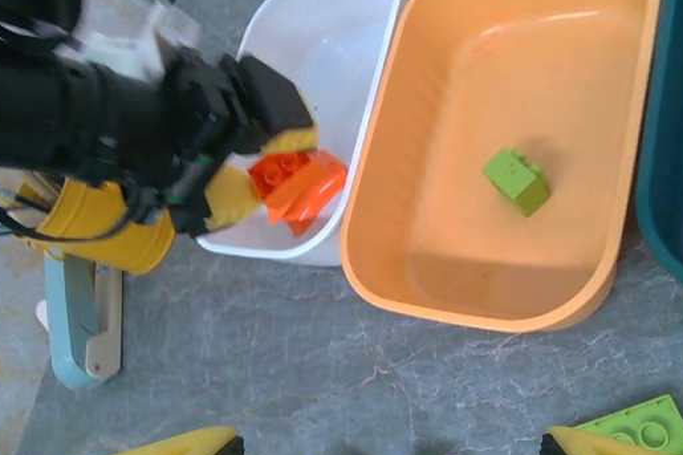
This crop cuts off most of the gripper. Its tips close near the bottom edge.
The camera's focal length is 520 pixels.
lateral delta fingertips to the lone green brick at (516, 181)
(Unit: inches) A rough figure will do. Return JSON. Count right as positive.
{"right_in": 3}
